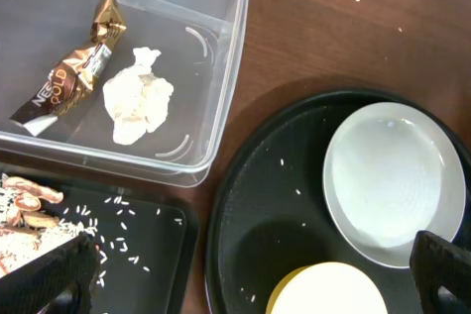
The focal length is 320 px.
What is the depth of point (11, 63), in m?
0.31
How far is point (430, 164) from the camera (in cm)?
40.3
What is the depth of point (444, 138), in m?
0.40
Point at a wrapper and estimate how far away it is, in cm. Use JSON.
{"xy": [74, 74], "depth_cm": 29.4}
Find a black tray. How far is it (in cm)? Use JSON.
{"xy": [273, 233], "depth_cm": 33.9}
